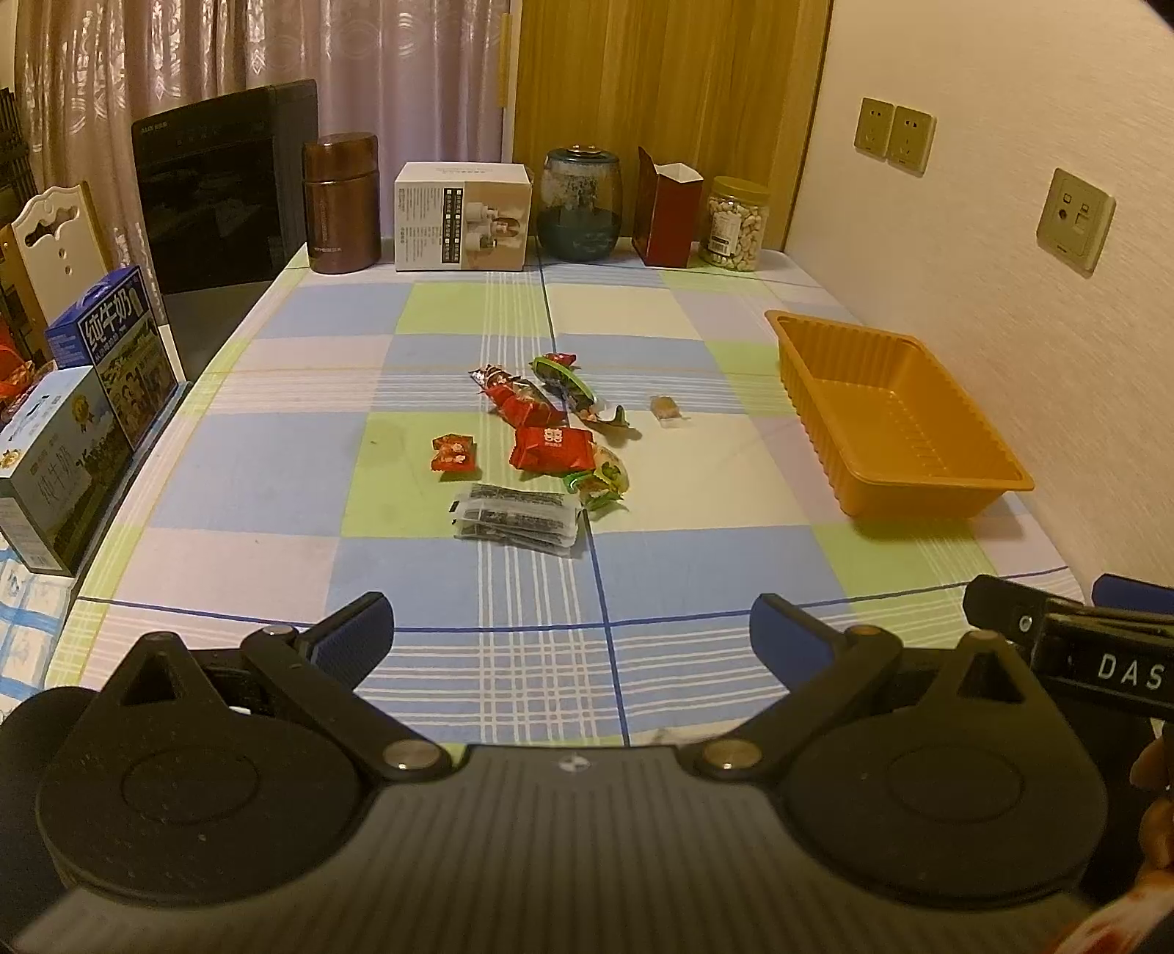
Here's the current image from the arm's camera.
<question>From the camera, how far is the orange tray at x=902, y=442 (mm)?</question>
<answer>493 millimeters from the camera.</answer>
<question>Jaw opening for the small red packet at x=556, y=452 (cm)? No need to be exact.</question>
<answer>Close to 4 centimeters.</answer>
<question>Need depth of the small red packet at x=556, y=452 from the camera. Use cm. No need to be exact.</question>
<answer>Approximately 41 centimeters.</answer>
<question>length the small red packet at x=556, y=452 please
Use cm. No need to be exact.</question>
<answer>6 centimeters, roughly.</answer>
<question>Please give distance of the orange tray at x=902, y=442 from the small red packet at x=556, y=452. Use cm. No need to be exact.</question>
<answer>Estimated: 36 centimeters.</answer>
